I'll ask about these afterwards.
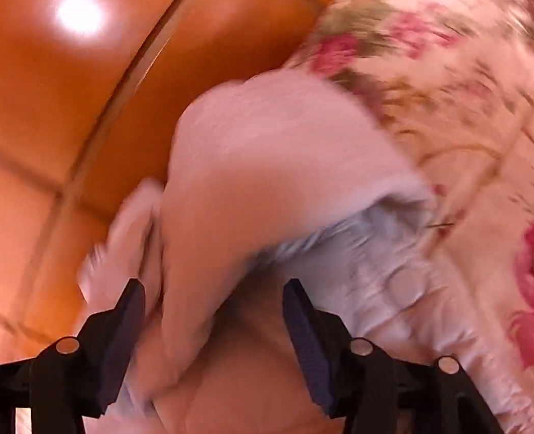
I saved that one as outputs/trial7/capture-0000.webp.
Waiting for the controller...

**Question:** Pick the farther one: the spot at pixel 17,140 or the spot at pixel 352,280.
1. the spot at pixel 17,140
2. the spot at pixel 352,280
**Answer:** 1

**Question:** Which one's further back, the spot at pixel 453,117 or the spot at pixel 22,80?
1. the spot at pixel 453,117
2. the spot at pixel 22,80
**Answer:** 2

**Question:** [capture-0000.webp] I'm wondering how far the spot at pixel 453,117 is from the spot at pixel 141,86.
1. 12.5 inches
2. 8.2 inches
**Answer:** 1

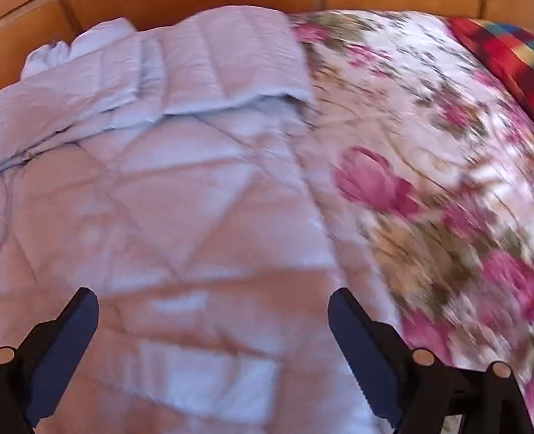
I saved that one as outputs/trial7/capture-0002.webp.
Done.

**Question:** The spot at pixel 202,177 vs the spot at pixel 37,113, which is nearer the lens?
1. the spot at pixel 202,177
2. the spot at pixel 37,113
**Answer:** 1

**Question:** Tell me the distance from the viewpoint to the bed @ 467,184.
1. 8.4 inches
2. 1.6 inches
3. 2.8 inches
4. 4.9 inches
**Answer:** 1

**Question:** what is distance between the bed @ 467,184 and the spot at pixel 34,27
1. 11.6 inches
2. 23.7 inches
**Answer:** 2

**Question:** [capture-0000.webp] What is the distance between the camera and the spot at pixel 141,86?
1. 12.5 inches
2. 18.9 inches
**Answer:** 1

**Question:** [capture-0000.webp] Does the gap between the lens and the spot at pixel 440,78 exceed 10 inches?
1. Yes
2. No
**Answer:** 2

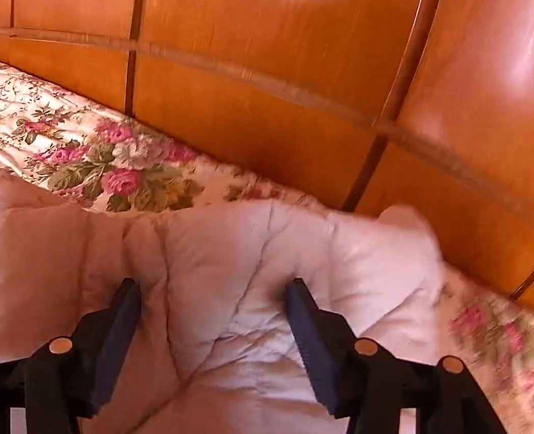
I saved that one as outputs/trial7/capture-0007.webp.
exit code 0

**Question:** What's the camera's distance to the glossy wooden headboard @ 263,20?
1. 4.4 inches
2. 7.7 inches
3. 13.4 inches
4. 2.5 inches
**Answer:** 3

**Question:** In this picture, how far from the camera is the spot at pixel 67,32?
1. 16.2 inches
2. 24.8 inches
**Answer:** 1

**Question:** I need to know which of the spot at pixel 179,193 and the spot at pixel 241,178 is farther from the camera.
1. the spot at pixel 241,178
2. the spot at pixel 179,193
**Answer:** 1

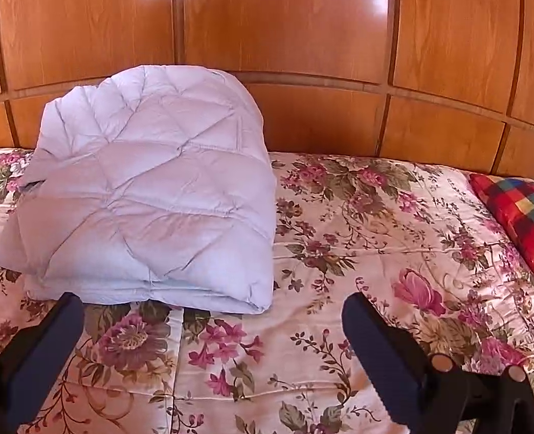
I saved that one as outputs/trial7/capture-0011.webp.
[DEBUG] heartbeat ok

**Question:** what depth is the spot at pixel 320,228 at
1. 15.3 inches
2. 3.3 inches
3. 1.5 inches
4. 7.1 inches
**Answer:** 1

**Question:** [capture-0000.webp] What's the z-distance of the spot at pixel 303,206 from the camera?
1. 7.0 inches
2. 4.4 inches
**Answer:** 2

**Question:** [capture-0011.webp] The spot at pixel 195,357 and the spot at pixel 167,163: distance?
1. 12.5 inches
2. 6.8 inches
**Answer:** 2

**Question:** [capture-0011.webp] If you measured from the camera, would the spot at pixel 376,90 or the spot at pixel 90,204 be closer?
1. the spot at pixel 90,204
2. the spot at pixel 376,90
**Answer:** 1

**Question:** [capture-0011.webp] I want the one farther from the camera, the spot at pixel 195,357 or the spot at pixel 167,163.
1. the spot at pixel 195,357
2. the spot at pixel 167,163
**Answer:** 2

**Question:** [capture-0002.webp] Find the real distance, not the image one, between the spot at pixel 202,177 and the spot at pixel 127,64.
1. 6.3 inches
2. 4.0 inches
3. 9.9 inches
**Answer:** 1

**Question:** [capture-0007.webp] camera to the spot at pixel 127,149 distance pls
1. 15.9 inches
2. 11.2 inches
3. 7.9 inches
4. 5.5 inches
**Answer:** 1

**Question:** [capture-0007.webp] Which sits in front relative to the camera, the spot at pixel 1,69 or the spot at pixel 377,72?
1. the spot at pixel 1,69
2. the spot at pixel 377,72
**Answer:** 2

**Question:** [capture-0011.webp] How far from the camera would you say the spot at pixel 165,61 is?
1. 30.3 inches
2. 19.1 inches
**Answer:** 2

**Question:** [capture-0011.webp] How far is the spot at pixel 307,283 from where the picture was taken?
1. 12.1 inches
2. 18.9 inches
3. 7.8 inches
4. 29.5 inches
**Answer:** 1

